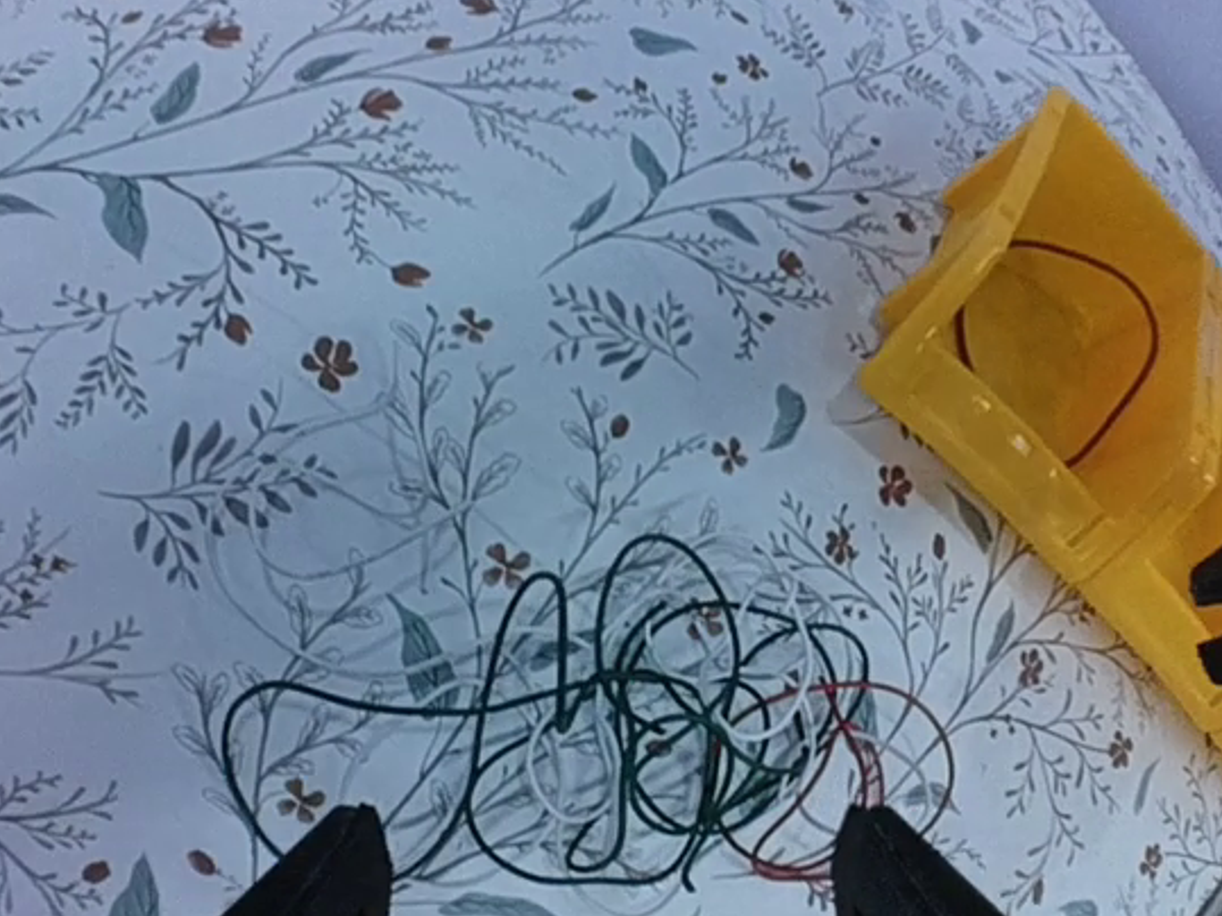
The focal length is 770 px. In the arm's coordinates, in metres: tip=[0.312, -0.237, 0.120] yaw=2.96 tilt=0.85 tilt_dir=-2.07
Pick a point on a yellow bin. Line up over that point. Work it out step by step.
Yellow bin: pixel (1073, 352)
Spot straight below the gripper: (475, 786)
Offset right in the picture: about 0.279 m
Offset up in the picture: about 0.177 m
Picture right, in the arm's axes = (cos(yaw), sin(yaw)) = (cos(2.96), sin(2.96)) = (-0.984, 0.181)
Picture up, in the arm's axes = (-sin(yaw), cos(yaw)) = (-0.181, -0.984)
Move = offset right * picture right + offset up * picture up = 0.279 * (-0.984, 0.181) + 0.177 * (-0.181, -0.984) = (-0.307, -0.124) m
Goal = tip + move = (0.312, -0.237) + (-0.307, -0.124) = (0.005, -0.361) m
Length of the move = sqrt((-0.307)^2 + (-0.124)^2) = 0.331 m
Lined up before moving (within 0.02 m)? 0.331 >= 0.02, so no
